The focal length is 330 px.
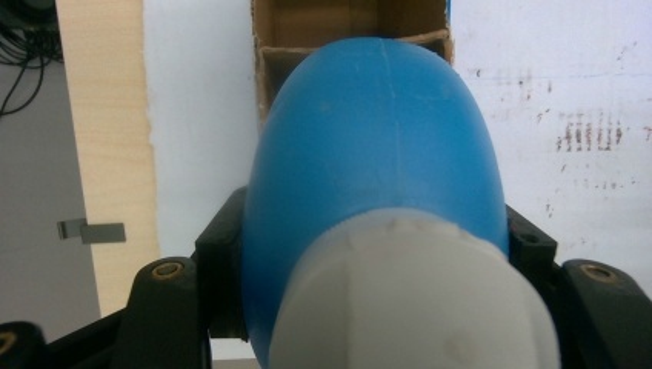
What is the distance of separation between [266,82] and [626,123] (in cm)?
39.7

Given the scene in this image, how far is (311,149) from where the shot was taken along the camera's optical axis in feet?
0.27

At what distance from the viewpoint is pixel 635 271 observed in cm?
38.3

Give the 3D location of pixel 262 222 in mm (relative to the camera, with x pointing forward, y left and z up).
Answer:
(83, 16, -9)

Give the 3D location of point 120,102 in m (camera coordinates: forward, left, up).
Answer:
(0.336, 0.208, 0.084)

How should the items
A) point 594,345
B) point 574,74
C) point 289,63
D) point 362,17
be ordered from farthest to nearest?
point 574,74 > point 362,17 > point 289,63 > point 594,345

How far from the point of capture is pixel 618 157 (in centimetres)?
36.0

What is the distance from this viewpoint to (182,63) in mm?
326

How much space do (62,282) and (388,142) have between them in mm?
1294

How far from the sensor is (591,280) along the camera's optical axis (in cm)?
7.4

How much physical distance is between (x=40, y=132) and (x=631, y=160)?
1.30 m

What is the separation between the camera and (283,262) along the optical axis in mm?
79

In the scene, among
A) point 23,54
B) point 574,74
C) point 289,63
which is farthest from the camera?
point 23,54

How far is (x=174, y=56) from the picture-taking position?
12.78 inches

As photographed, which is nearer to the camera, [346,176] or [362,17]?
[346,176]

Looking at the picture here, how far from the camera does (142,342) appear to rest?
5.9 cm

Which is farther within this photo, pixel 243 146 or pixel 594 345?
pixel 243 146

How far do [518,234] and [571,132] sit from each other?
1.128 feet

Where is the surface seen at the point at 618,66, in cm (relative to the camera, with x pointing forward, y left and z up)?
(34.5, -30.5, 12.3)

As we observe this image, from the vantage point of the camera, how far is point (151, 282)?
0.246 feet

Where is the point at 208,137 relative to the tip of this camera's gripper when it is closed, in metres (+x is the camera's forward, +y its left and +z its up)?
(0.224, 0.129, 0.056)

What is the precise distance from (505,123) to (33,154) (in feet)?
3.97

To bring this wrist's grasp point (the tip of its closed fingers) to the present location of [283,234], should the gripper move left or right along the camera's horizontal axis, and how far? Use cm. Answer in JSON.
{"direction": "left", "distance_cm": 2.0}

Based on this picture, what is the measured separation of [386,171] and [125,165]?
35.0cm

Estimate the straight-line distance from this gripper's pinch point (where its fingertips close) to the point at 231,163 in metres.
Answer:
0.25

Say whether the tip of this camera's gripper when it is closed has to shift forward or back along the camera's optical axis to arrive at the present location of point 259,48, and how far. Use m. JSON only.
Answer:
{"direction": "forward", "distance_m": 0.050}

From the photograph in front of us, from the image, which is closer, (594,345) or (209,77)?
(594,345)
